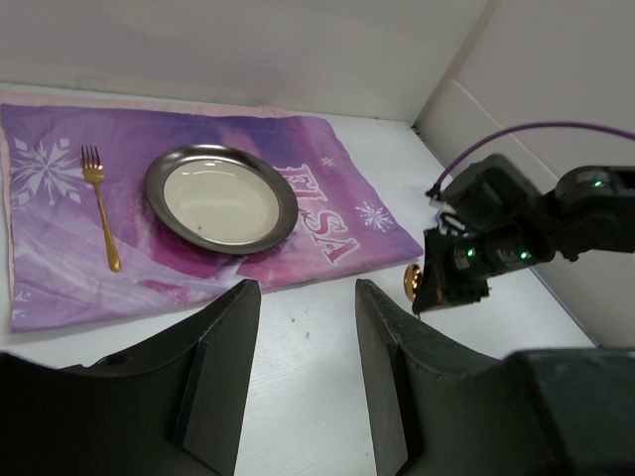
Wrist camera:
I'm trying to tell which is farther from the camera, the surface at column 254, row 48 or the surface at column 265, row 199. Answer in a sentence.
The surface at column 254, row 48 is the farther one.
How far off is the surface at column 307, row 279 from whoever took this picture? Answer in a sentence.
The depth is 545 mm.
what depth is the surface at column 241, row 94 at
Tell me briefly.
Depth: 778 mm.
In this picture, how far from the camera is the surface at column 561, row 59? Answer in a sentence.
The camera is 774 mm from the surface at column 561, row 59.
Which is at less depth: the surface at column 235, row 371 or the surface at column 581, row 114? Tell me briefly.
the surface at column 235, row 371
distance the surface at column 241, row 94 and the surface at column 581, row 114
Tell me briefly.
roughly 674 mm
